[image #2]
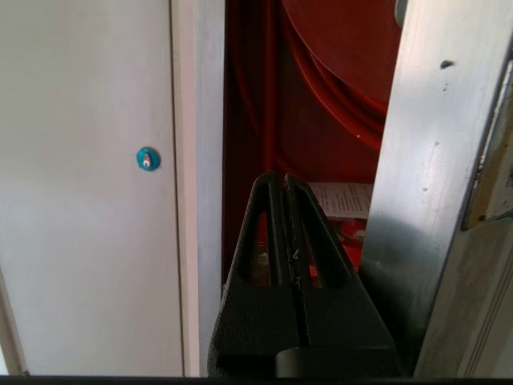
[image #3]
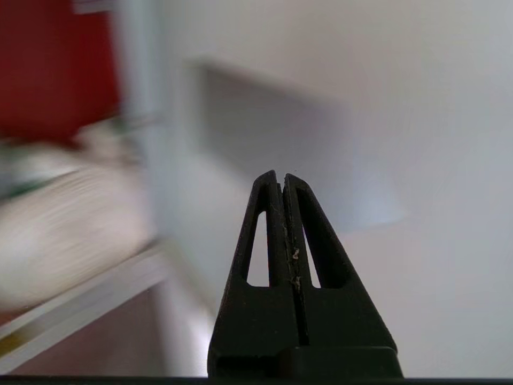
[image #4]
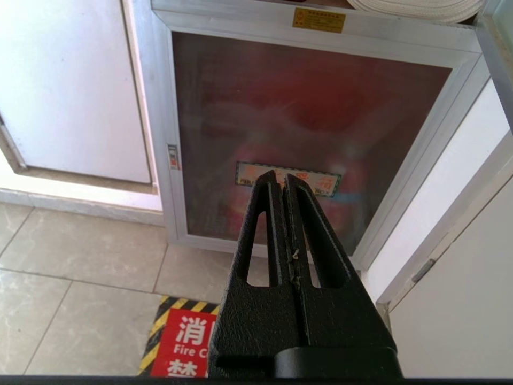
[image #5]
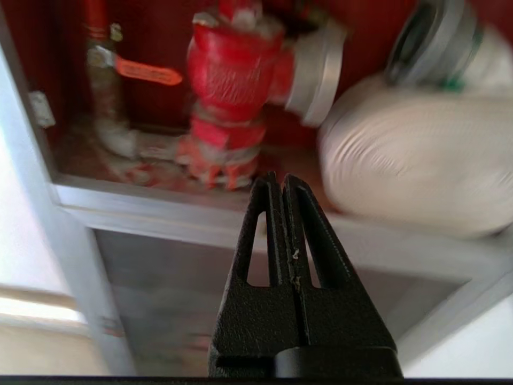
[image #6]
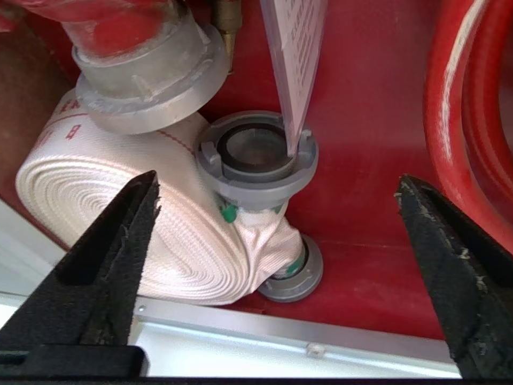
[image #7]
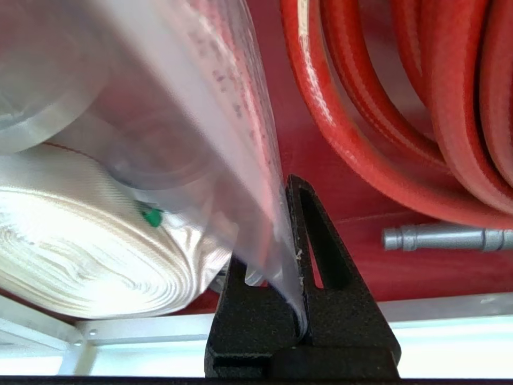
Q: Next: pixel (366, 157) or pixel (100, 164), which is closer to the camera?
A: pixel (366, 157)
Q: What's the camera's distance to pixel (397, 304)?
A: roughly 36.9 cm
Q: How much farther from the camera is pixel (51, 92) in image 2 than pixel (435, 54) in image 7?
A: 55.3 cm
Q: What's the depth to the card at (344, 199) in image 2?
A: roughly 53.1 cm
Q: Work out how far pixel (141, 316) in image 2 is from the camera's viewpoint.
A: roughly 86.9 cm
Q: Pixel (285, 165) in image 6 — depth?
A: roughly 29.5 cm
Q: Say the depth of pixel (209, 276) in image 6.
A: roughly 40.0 cm
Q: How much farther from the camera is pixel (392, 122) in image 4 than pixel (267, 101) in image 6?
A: 44.6 cm
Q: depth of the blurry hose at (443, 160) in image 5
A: roughly 41.5 cm
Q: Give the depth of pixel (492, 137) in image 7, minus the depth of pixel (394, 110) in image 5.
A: -20.9 cm
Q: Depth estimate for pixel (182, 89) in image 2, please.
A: roughly 62.3 cm
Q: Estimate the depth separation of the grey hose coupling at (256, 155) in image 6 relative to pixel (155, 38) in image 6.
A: roughly 11.3 cm
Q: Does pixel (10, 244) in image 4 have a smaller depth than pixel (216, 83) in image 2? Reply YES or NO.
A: NO
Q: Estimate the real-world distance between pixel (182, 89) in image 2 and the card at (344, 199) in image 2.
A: roughly 34.4 cm
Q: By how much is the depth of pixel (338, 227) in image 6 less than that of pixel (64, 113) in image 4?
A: 63.3 cm
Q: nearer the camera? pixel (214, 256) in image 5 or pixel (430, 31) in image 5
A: pixel (430, 31) in image 5
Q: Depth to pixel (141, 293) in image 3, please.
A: roughly 68.2 cm
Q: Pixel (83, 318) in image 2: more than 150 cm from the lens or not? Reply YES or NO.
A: NO
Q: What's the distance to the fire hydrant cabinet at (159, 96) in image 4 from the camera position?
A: roughly 79.0 cm
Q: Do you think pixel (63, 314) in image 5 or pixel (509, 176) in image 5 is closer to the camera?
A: pixel (509, 176) in image 5
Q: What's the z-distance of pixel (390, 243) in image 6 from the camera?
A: roughly 49.7 cm
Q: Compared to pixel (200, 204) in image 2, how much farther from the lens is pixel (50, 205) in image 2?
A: roughly 30.7 cm
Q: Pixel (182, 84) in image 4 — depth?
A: roughly 76.6 cm
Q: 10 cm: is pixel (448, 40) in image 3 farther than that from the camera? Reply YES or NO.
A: YES
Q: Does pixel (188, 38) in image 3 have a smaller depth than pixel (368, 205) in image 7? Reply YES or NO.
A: YES
